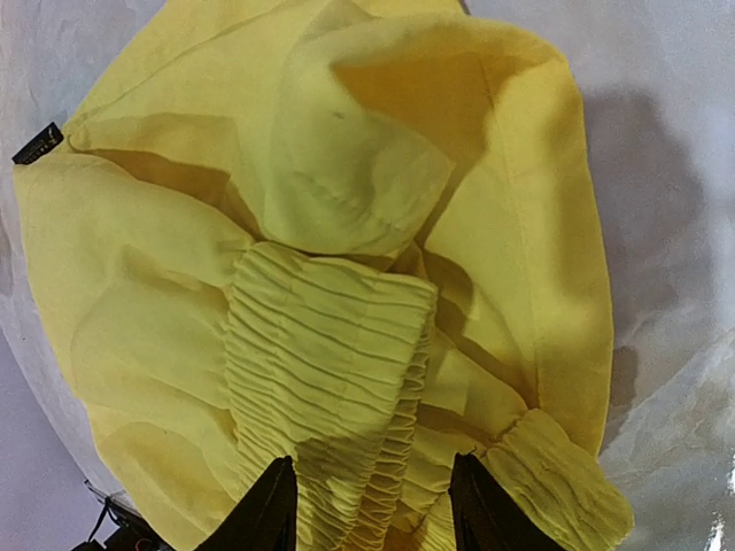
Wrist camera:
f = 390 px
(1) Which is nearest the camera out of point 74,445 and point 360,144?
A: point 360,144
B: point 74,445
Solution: A
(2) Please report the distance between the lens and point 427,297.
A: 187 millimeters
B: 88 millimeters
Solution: B
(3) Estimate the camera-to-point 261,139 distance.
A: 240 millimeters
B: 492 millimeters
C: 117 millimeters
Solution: C
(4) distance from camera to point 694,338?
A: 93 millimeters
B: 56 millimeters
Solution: A
